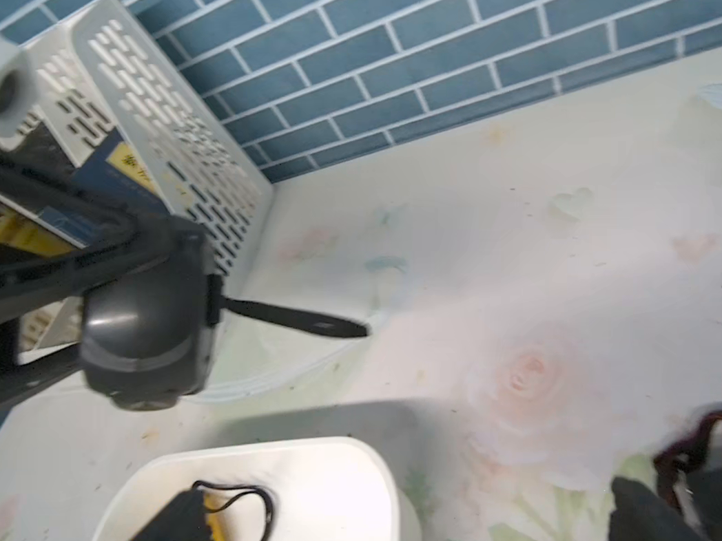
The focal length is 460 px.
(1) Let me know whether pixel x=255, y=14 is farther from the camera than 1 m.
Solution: No
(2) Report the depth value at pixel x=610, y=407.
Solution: Roughly 0.301 m
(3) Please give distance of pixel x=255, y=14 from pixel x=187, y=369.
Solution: Roughly 0.460 m
